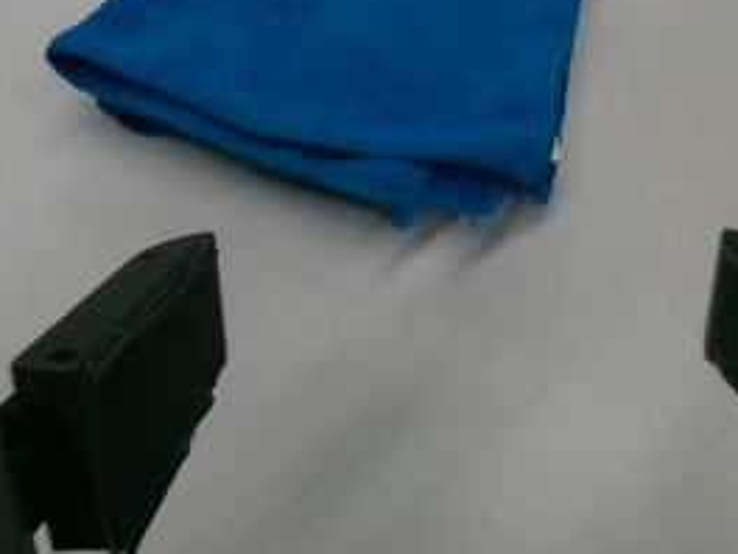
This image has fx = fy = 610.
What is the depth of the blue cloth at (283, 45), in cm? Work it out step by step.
Physical span ≈ 16.1 cm
Edge pixels: (85, 22), (566, 78)
Span in pixels = √((566 − 85)² + (78 − 22)²) = 484 px
Depth = focal length × physical span ÷ span in pixels = 610 × 16.1 ÷ 484 = 20.3 cm
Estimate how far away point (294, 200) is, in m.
0.195
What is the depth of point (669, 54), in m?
0.239
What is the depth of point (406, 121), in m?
0.186
